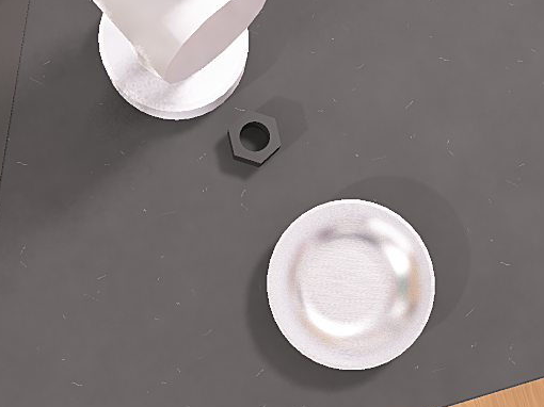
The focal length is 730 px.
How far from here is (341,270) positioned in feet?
1.936

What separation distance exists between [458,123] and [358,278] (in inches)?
6.24

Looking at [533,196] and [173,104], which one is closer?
[173,104]

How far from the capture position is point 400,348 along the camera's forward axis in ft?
1.842

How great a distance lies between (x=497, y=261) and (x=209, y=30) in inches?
12.59

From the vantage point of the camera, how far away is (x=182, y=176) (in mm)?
591

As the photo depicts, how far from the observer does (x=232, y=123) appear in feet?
1.970

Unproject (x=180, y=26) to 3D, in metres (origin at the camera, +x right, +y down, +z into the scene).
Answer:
(-0.053, -0.103, 0.422)

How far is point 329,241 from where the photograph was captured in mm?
591

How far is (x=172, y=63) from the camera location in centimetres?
44.0

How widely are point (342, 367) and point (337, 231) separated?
108mm

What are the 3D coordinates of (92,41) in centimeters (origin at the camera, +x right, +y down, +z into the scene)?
(-14.8, -13.4, 59.8)

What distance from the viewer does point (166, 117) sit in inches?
23.13

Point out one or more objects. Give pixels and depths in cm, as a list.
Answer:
- nut [261,125]: 58.7 cm
- bowl [351,285]: 58.9 cm

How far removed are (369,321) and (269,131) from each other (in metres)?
0.173

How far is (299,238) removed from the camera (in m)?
0.578

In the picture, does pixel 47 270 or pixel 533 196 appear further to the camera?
pixel 533 196
